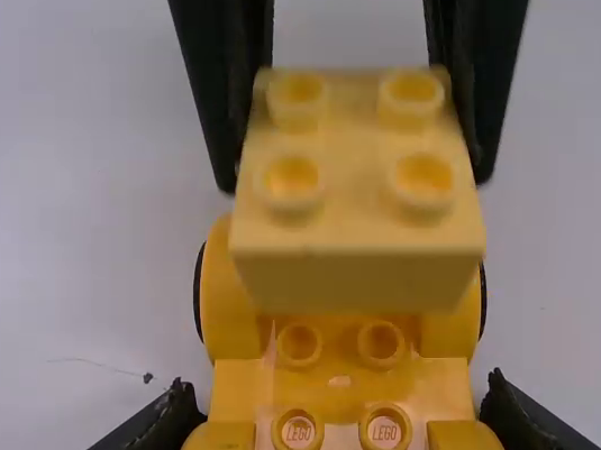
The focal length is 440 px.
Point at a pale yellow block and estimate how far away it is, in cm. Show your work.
Pixel: (358, 218)
Opposite edges: (237, 191), (475, 191)
Span in pixels = 475 − 237 = 238 px
Real span ≈ 3.3 cm
Distance from the camera = focal length × real span ÷ span in pixels = 440 × 3.3 ÷ 238 = 6.1 cm
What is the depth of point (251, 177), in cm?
6.2
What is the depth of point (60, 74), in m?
0.168
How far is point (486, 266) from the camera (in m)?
0.122
